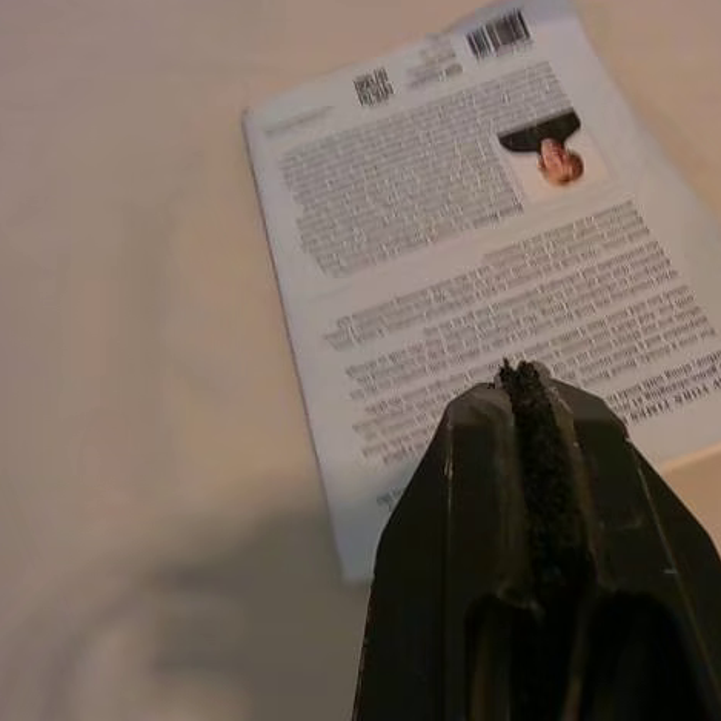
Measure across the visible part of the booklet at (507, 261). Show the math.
Actual span ≈ 14.7 cm
Edges: (291, 338), (694, 195)
Span in pixels = √((694 - 291)² + (338 - 195)²) = 428 px
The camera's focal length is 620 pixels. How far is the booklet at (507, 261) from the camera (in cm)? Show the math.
Distance = focal length · actual span / span in pixels = 620 · 14.7 / 428 = 21.3 cm
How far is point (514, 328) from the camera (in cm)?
19.8
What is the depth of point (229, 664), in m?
0.17
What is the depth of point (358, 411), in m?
0.19
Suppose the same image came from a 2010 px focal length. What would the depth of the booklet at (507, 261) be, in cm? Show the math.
Distance = focal length · actual span / span in pixels = 2010 · 14.7 / 428 = 69.0 cm
